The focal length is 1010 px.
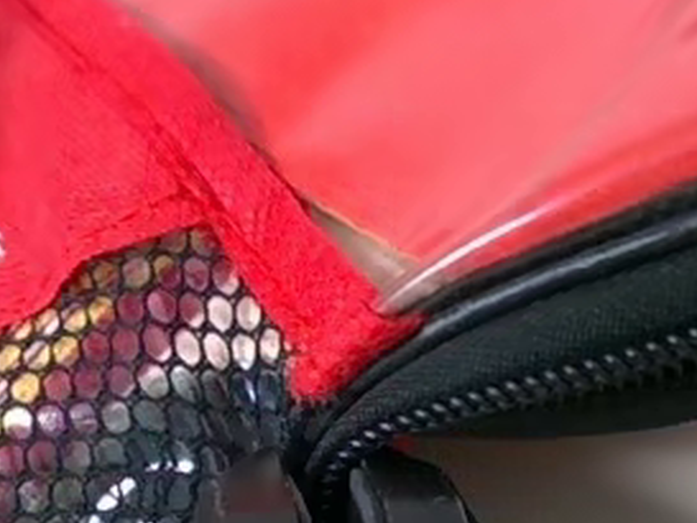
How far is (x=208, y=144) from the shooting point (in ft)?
0.37

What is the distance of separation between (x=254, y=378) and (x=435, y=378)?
0.083 ft

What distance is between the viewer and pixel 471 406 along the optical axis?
3.19 inches

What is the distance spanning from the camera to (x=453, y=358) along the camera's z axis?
3.15 inches

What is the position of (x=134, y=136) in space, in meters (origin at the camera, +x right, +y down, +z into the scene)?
(-0.025, -0.015, 0.118)

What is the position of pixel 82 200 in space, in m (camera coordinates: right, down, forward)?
(-0.031, -0.007, 0.117)

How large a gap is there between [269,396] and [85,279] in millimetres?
29

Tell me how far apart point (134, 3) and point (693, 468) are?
90mm

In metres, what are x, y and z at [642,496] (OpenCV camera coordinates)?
(0.028, 0.023, 0.100)

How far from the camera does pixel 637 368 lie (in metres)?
0.08

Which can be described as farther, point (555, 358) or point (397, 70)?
point (397, 70)

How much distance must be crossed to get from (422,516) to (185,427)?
0.03m

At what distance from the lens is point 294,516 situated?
0.07m

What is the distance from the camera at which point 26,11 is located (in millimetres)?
140

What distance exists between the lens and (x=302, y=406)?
0.09m

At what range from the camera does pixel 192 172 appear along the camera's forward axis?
0.368 feet

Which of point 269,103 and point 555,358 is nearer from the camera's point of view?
point 555,358

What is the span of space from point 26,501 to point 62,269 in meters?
0.03

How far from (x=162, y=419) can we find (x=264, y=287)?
0.02m

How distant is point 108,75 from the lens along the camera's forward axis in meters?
0.12

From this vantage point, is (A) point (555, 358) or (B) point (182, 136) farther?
(B) point (182, 136)
